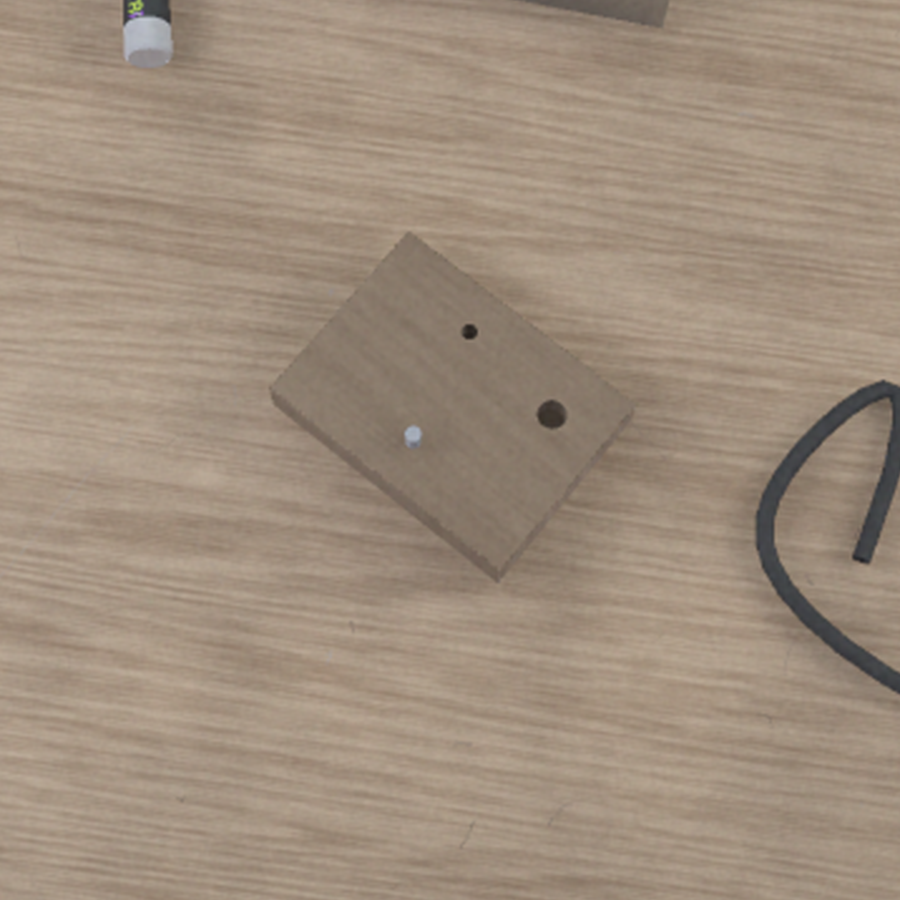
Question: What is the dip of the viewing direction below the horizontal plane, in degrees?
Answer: About 74°

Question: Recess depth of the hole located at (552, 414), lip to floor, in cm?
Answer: About 1.0cm

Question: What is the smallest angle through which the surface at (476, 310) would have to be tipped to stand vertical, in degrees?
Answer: About 89°

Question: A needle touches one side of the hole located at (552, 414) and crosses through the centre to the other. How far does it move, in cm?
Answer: About 1.0cm

